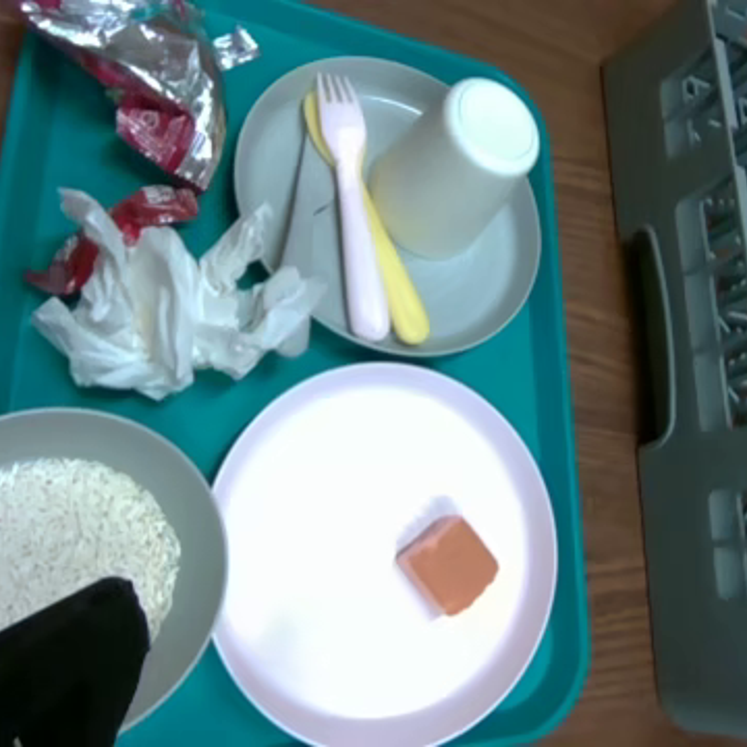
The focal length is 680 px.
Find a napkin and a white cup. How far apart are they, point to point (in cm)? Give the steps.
Napkin: pixel (164, 320), depth: about 27.9 cm
White cup: pixel (447, 175), depth: about 34.4 cm
Offset in the image plane: about 14.0 cm
Depth offset = 34.4 - 27.9 = 6.5 cm
Distance = sqrt(offset in the image plane^2 + depth offset^2) = sqrt(14.0^2 + 6.5^2) = 15.4 cm
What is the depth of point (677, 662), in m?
0.40
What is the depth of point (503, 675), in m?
0.35
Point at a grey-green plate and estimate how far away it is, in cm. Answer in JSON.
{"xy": [474, 287], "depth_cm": 41.4}
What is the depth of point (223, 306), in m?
0.30
